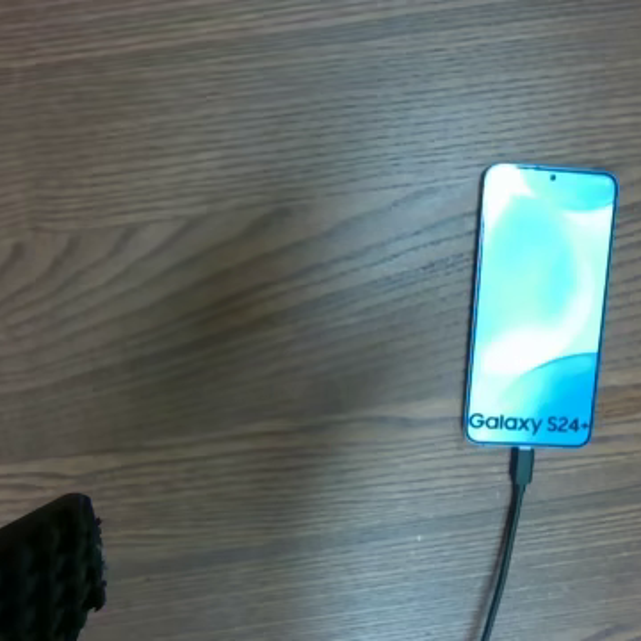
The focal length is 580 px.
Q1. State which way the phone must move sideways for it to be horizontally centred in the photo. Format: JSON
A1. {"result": "left"}

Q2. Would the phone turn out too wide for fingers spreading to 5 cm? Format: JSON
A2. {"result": true}

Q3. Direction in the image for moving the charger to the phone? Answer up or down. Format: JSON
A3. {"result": "up"}

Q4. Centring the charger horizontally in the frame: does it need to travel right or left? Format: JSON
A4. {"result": "left"}

